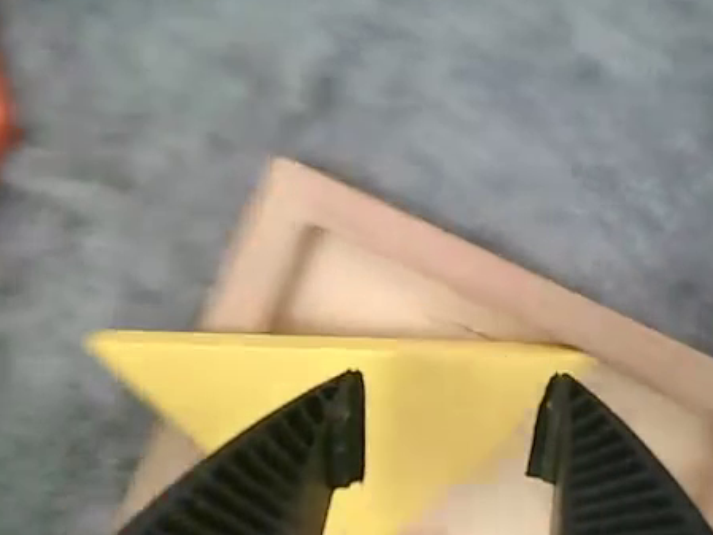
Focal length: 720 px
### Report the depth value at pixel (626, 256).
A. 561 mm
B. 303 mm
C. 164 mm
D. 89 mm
C

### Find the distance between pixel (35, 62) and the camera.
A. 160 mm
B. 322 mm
A

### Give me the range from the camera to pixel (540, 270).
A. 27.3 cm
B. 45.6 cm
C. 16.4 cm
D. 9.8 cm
C

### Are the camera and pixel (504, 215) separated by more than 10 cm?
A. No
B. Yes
B

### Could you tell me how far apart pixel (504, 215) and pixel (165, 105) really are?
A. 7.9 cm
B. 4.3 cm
A

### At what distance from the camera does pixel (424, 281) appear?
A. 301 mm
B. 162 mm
B

